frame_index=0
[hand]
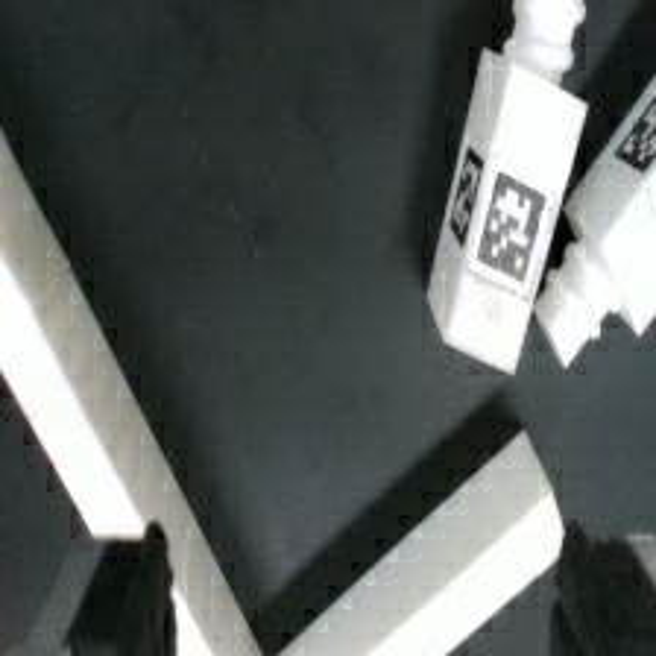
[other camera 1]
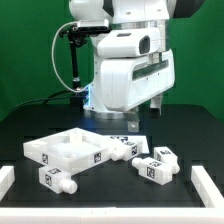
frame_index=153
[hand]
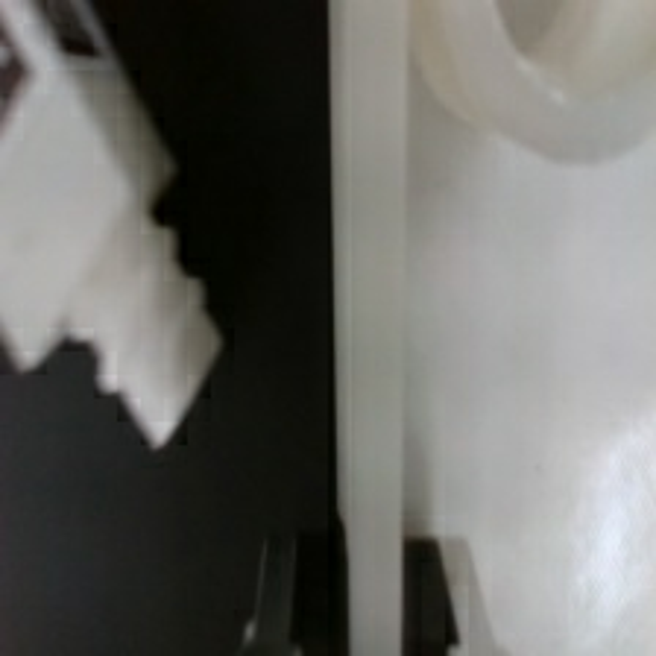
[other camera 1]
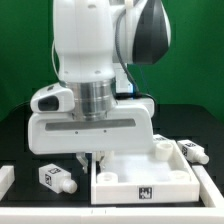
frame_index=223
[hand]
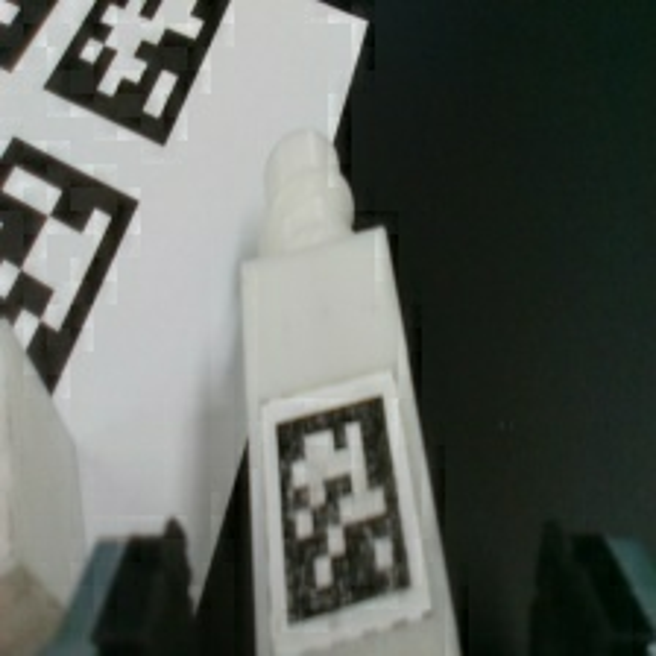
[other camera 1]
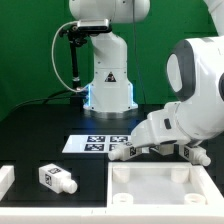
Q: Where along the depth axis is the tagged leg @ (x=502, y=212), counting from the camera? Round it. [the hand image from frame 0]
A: about 17 cm
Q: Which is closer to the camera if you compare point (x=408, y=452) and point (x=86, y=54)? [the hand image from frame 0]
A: point (x=86, y=54)
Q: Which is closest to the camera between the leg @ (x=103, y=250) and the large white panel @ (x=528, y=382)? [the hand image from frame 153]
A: the leg
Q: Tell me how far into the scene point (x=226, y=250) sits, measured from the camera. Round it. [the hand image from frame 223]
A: about 13 cm
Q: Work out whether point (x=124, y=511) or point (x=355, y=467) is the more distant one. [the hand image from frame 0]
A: point (x=355, y=467)
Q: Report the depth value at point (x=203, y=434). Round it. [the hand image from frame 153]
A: about 13 cm
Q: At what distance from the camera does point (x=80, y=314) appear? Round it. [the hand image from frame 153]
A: about 9 cm
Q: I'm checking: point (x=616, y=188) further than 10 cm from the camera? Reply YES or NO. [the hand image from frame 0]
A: YES
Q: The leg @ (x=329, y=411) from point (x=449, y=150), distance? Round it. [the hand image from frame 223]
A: about 8 cm
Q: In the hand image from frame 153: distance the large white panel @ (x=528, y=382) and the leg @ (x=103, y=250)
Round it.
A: about 10 cm
